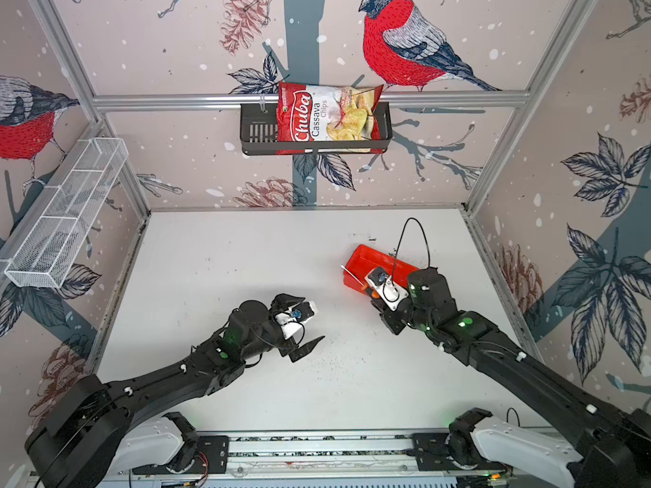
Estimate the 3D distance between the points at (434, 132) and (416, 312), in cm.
63.1
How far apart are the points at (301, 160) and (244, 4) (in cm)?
46.5
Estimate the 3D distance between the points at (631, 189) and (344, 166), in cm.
70.4
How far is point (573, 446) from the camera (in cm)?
44.0
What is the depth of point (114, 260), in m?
1.144
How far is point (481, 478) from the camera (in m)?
0.715
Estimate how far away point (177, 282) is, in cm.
105.5
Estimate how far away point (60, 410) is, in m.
0.440
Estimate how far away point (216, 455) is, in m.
0.747
